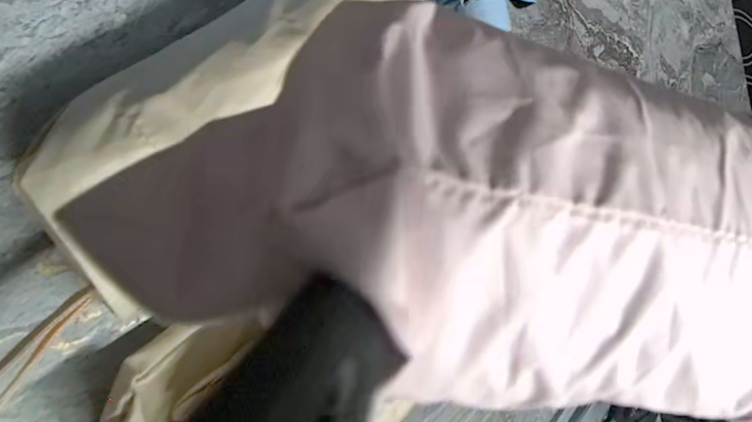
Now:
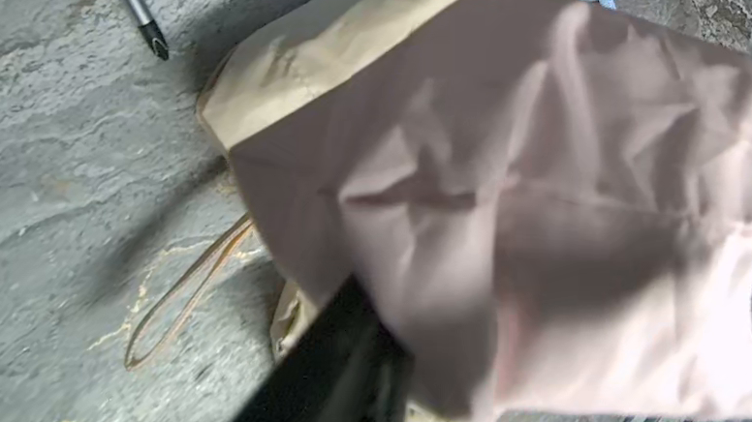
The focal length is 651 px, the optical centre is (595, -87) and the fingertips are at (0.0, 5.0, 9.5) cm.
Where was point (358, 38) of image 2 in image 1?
[215, 90]
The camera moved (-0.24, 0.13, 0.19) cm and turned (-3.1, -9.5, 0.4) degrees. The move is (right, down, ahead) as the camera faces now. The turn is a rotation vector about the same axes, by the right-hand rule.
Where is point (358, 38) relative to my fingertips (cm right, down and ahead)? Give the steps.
Match in image 1: (215, 90)
Lens distortion: small
With the camera's turn undone = (215, 90) rotated by (3.1, 9.5, -0.4) degrees = (353, 43)
Shift in x = 353 - 358 = -5 px, too small to triangulate
Depth by eye ≈ 26.8 cm
Right of the camera ≈ -9.8 cm
Down from the camera ≈ 4.8 cm
From the fingertips = (right, down, depth) - fingertips = (-9.8, 4.8, 26.8) - (0.0, 5.0, 9.5) = (-9.8, -0.2, 17.3) cm
If I closed now, would that point be between the fingertips? no
